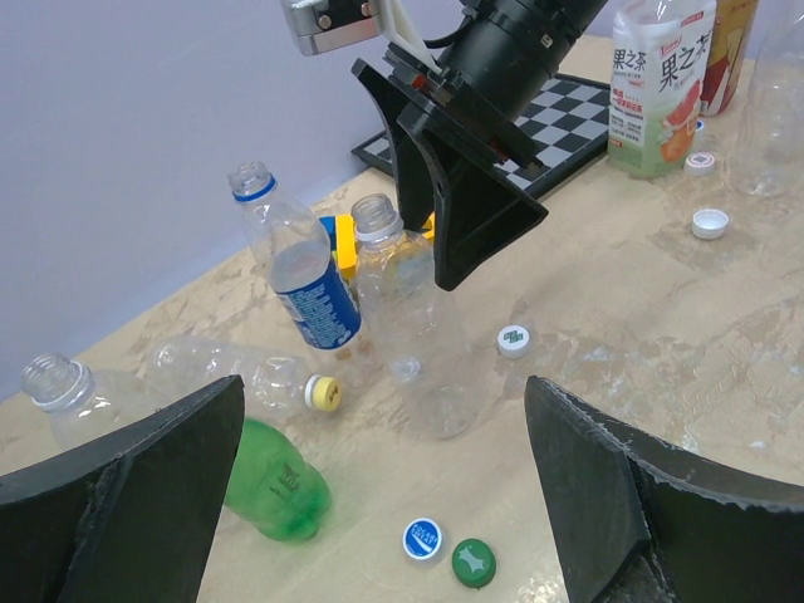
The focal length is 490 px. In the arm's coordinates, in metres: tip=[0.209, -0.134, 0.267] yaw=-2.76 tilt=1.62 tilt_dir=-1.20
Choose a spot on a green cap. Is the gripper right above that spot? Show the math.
Green cap: at (472, 559)
Spot straight below the gripper: (497, 600)
Offset right in the image ≈ -0.012 m
Offset up in the image ≈ 0.023 m
Image right, in the arm's axes = (cos(yaw), sin(yaw)) = (cos(-2.76), sin(-2.76)) = (-0.928, -0.372)
Image up, in the arm's axes = (-sin(yaw), cos(yaw)) = (0.372, -0.928)
Move = offset right × image right + offset up × image up = -0.012 × (-0.928, -0.372) + 0.023 × (0.372, -0.928) = (0.020, -0.017) m
New position = tip + move = (0.209, -0.134) + (0.020, -0.017) = (0.229, -0.151) m
Distance to move = √(0.020² + (-0.017)²) = 0.026 m
Lined up (within 0.02 m)? 0.026 ≥ 0.02, so no
